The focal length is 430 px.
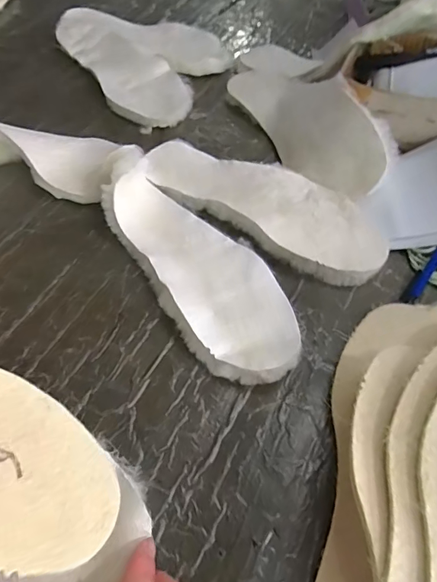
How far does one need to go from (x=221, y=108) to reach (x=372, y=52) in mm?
189

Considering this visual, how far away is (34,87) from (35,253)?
0.325m

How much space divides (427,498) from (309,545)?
0.086 metres

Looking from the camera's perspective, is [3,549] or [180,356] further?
[180,356]

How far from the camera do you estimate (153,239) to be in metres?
0.410

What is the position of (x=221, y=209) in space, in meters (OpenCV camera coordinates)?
(0.003, -0.081, 0.427)

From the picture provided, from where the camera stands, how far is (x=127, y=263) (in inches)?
16.20

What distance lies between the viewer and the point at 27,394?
256 mm

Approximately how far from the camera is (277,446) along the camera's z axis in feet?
1.010

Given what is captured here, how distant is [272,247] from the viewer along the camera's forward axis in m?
0.399

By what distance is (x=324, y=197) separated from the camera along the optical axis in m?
0.424

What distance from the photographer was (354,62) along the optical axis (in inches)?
19.00

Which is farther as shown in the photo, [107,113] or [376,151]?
[107,113]

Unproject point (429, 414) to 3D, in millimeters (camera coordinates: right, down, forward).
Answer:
(124, 73, 253)

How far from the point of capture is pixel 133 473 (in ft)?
0.949

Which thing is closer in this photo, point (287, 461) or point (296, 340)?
point (287, 461)

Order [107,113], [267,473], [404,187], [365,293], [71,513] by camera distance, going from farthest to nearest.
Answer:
1. [107,113]
2. [404,187]
3. [365,293]
4. [267,473]
5. [71,513]

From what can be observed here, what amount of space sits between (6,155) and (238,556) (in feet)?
1.510

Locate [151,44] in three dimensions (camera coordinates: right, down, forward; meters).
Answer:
(-0.095, -0.349, 0.607)

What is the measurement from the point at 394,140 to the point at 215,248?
8.02 inches

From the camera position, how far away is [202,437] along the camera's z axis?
0.315 m

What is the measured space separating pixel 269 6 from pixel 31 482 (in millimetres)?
776

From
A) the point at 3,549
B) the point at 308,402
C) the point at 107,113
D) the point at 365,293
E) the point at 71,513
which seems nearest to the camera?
the point at 3,549
